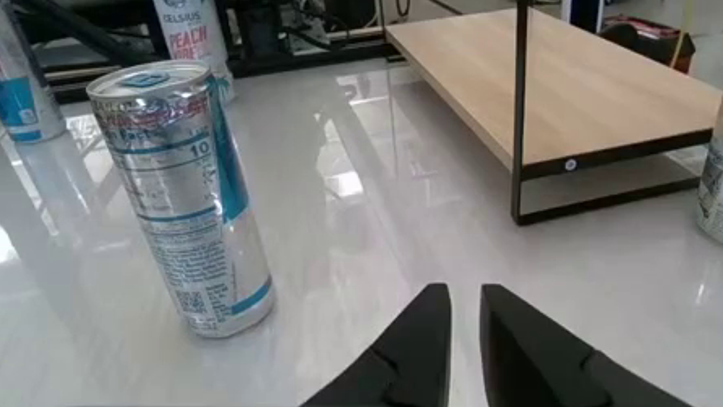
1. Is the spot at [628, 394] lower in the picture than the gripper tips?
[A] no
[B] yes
[B] yes
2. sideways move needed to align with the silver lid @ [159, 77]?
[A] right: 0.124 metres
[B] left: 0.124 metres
[B] left: 0.124 metres
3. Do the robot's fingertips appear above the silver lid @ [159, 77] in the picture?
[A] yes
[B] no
[B] no
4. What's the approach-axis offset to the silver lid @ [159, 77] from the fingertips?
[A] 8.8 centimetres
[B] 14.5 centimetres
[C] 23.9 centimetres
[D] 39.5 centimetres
[B] 14.5 centimetres
